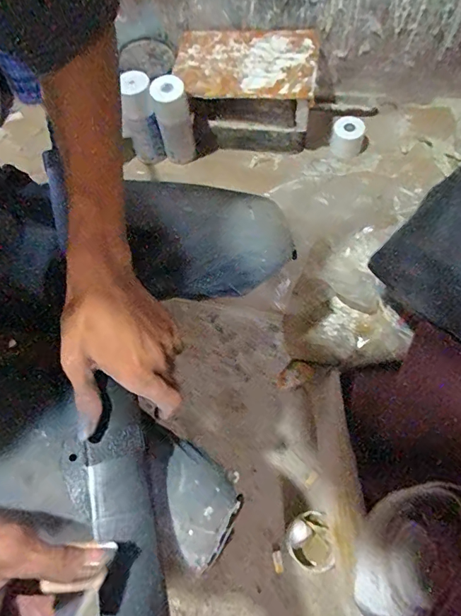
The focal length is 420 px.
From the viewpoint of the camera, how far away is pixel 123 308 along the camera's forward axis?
1.098ft

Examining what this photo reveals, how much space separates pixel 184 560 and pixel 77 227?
0.883ft

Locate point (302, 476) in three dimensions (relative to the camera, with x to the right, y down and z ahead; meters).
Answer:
(0.107, 0.248, 0.612)

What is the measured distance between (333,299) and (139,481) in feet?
1.644

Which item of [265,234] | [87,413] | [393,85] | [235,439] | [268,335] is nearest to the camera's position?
[87,413]

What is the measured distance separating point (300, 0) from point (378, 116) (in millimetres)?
278

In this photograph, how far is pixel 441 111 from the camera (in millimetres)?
913

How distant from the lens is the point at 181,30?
2.781 ft

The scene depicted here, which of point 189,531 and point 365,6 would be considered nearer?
point 189,531

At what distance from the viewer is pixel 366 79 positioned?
0.880 m

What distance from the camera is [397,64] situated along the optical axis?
849 mm

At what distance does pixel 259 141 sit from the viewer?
34.68 inches

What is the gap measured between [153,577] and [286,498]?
0.347 m

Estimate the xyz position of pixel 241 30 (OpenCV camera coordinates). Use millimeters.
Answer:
(22, -564, 844)

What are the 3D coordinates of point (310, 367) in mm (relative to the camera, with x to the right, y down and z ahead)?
(129, 97, 674)

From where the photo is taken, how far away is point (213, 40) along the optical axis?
2.726 ft

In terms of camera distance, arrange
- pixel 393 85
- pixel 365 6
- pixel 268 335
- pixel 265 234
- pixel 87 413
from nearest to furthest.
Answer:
1. pixel 87 413
2. pixel 265 234
3. pixel 268 335
4. pixel 365 6
5. pixel 393 85

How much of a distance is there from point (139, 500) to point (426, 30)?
0.937 meters

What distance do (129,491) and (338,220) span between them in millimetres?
597

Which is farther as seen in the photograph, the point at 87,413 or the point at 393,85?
the point at 393,85

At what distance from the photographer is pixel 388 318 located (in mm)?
678

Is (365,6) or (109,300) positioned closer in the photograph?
(109,300)

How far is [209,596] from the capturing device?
54.5 cm
